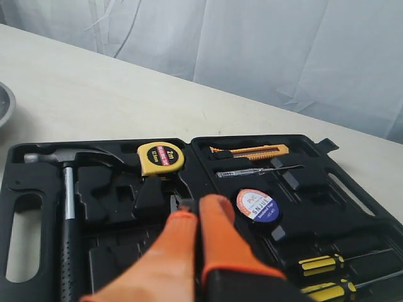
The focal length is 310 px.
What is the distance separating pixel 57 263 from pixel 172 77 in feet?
1.68

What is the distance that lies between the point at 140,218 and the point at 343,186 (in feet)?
0.97

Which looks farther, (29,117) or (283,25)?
(283,25)

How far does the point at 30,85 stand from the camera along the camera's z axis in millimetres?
521

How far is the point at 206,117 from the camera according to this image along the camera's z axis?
573mm

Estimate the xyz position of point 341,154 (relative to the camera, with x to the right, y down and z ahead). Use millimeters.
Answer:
(251, 29, 558)

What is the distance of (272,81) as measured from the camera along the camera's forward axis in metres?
0.73

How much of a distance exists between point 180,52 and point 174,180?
19.68 inches

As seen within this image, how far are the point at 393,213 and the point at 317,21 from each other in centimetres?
39.8

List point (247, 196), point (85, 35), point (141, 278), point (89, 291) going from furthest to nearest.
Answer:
point (85, 35) > point (247, 196) > point (89, 291) > point (141, 278)

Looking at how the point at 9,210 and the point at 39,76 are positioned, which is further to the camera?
the point at 39,76

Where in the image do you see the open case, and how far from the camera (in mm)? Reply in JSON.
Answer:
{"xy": [353, 214], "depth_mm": 373}

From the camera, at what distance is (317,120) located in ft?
2.17

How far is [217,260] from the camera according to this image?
7.5cm

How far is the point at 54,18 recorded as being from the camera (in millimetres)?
879

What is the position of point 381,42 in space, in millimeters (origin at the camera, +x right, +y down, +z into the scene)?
(354, -189, 612)

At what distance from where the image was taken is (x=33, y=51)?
25.04 inches

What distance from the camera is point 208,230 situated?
9.0 centimetres
